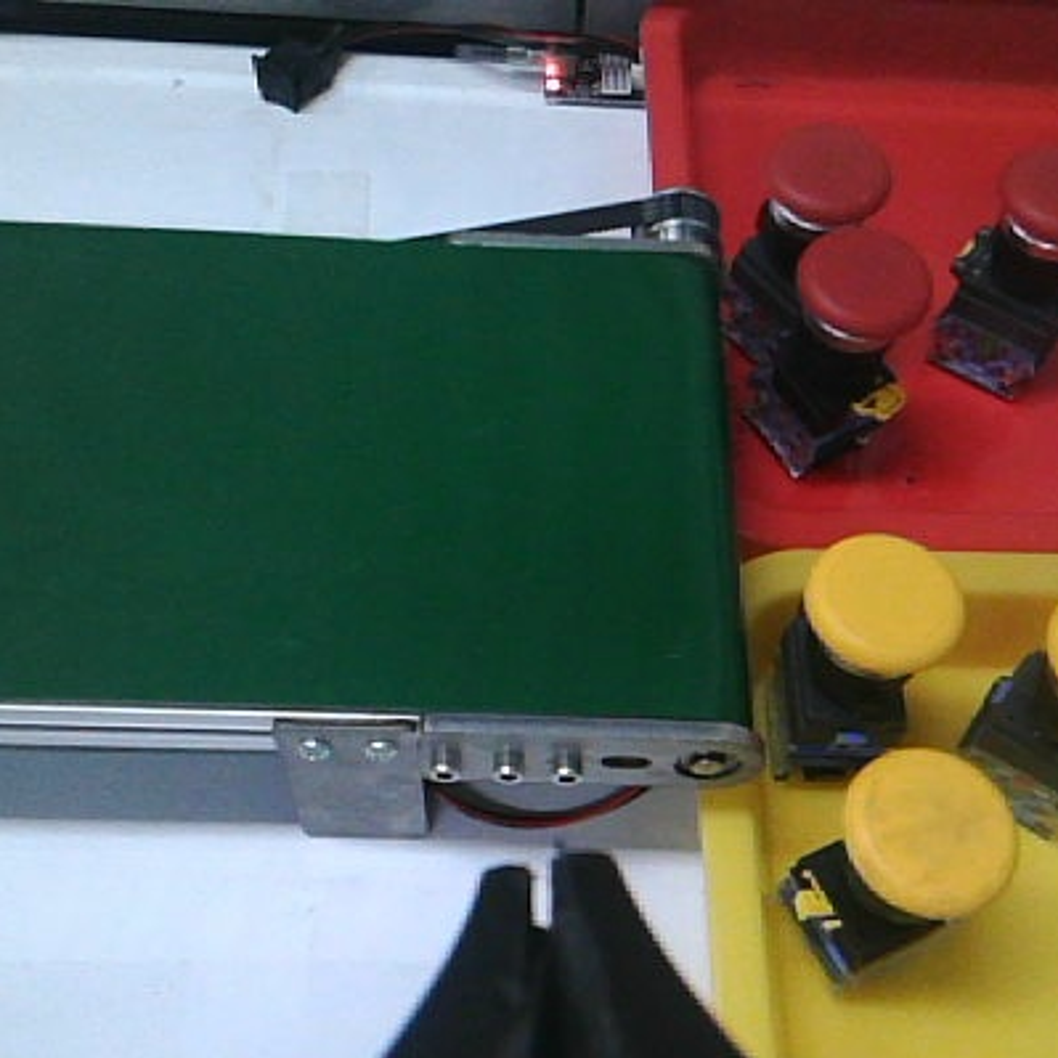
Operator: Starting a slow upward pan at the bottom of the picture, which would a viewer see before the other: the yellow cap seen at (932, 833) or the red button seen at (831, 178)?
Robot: the yellow cap
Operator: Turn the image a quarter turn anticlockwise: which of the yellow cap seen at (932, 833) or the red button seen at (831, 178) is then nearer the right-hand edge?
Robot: the yellow cap
